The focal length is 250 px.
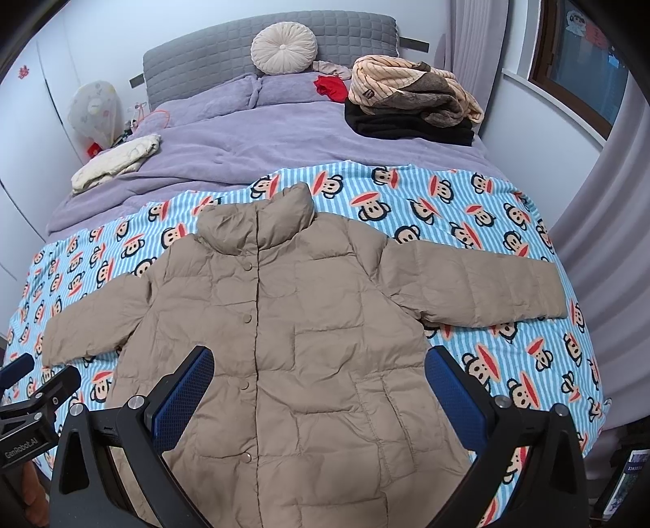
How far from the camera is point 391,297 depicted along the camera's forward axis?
370 millimetres

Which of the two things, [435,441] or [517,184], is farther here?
[517,184]

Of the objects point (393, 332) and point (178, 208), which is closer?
point (393, 332)

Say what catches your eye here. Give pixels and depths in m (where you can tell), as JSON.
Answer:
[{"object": "purple duvet", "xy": [260, 142], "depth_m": 0.677}, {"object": "round cushion", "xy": [283, 49]}, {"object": "grey headboard", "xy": [195, 57]}]

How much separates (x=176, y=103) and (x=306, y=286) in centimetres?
152.1

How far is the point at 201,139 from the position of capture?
0.75 metres

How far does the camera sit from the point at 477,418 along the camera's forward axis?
6.1 cm

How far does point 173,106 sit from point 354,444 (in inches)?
67.86

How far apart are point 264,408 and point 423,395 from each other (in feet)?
0.71

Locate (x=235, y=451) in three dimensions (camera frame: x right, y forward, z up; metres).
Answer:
(-0.108, 0.255, -0.227)

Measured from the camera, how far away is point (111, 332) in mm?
355

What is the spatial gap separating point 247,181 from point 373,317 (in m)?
0.47

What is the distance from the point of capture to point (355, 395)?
0.30 metres

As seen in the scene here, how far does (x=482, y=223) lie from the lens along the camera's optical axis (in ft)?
1.60

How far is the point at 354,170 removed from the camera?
0.55 metres

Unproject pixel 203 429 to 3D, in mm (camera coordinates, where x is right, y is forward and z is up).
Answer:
(-158, 270, -210)

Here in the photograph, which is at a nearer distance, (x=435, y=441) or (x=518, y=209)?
(x=435, y=441)

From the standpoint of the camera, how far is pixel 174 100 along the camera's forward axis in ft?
3.57
